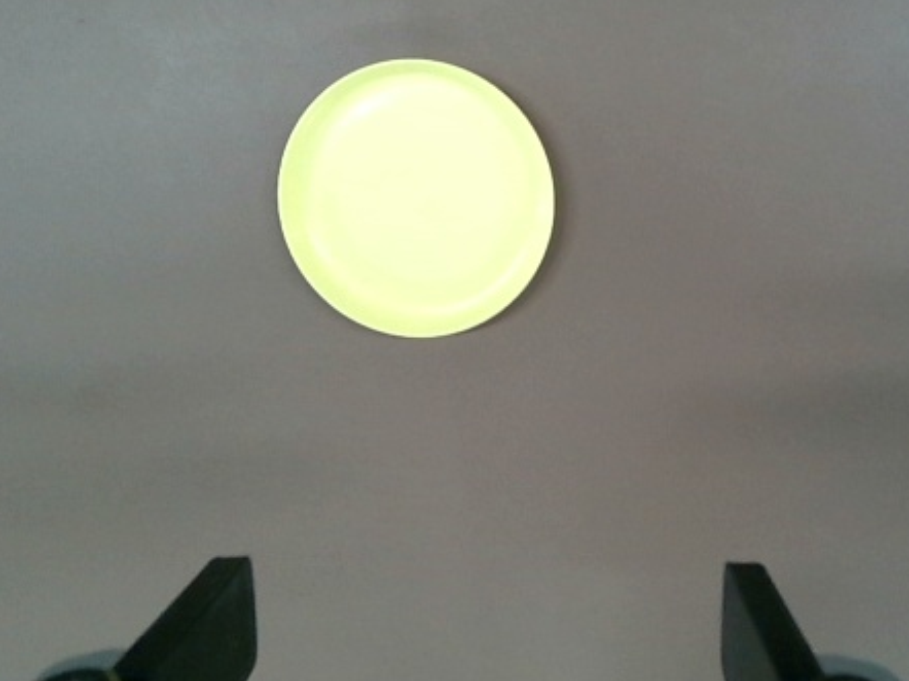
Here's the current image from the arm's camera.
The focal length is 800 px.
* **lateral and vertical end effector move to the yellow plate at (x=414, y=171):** Left 8 centimeters / up 10 centimeters.
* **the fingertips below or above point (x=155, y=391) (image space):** Below.
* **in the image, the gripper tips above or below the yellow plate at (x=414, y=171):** Below.
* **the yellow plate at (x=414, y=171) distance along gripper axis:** 39 centimeters.
